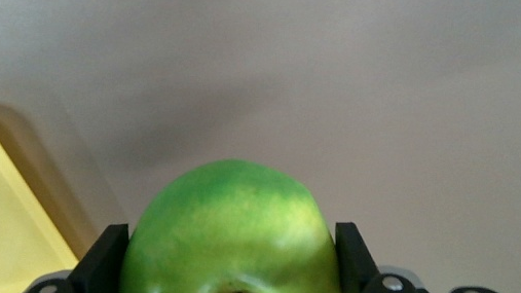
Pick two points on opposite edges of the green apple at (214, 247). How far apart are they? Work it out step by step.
Real span ≈ 7.3 cm
Edges: (128, 247), (334, 247)
Span in the image = 334 − 128 = 206 px
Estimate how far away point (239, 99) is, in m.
0.38
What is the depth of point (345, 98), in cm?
38.1
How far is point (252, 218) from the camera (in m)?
0.13
